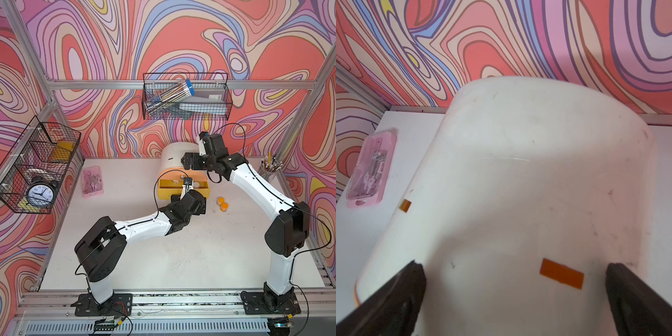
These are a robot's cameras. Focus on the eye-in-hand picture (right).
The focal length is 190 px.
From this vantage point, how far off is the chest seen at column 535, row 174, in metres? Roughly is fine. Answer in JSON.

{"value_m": 0.11}

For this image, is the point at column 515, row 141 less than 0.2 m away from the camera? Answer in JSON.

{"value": true}

